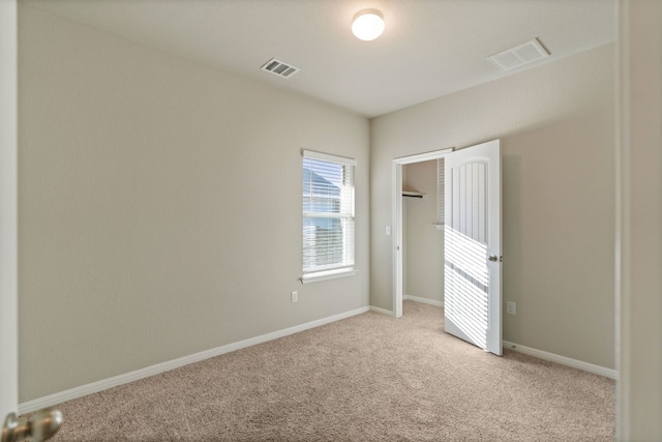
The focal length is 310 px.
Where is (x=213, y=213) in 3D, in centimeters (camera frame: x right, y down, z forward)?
(-112, -7, 299)

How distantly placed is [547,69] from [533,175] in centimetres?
97

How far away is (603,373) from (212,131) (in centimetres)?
400

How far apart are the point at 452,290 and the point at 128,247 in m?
3.24

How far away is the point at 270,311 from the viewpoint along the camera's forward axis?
134 inches

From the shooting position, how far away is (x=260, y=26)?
2.35 m

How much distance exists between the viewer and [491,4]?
2119mm

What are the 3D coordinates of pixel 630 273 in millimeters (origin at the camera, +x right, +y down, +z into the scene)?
(402, 71, 421)

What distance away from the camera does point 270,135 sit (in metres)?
3.41

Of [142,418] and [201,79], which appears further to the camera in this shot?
[201,79]

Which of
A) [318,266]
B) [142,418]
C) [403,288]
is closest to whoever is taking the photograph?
[142,418]

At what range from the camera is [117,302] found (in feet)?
8.05

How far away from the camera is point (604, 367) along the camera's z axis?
8.52 feet

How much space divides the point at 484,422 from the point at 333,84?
10.5 feet

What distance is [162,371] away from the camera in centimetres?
266

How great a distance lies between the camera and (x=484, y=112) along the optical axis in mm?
3344

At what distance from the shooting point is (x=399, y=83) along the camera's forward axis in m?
3.35

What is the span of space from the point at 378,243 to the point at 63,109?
11.7ft

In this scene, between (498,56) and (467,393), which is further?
(498,56)

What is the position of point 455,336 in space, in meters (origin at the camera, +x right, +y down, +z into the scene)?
(1.38, 1.28, 3.47)

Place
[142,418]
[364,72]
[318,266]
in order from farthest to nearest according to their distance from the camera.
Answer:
[318,266]
[364,72]
[142,418]

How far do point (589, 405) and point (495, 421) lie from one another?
76 centimetres

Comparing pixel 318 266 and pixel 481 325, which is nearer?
pixel 481 325
